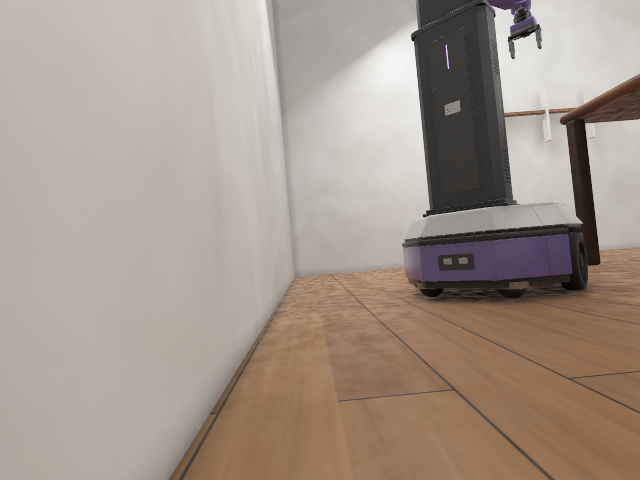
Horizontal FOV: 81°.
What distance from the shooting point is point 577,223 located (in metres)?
1.049

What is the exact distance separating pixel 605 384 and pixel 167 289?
451 millimetres

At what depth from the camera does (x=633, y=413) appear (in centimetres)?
32.9

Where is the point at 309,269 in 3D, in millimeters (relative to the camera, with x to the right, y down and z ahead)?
(-81, 227, 2889)

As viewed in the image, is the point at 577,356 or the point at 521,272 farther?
the point at 521,272

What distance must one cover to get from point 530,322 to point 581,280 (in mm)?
422

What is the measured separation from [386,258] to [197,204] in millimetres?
2574

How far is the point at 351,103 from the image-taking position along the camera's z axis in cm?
294.9

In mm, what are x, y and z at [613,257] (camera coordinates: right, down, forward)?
(1660, 99, 2120)

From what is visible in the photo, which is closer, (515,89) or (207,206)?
(207,206)

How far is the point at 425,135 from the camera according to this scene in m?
1.172

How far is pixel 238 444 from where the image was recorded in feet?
1.094

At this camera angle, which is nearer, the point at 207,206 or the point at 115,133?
the point at 115,133

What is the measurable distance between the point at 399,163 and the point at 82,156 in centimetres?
288.9

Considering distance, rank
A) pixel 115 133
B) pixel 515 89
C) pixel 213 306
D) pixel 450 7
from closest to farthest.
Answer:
pixel 115 133
pixel 213 306
pixel 450 7
pixel 515 89

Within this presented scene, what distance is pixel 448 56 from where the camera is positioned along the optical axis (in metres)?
1.107

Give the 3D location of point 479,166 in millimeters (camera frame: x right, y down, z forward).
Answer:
(450, -208, 1059)

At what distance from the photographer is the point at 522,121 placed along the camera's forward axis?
9.795 feet

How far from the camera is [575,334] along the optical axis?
0.597 meters

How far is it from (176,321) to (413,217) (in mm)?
2746

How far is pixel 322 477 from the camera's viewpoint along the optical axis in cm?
27.4

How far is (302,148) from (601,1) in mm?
2717

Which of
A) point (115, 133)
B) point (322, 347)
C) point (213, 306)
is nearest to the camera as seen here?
point (115, 133)
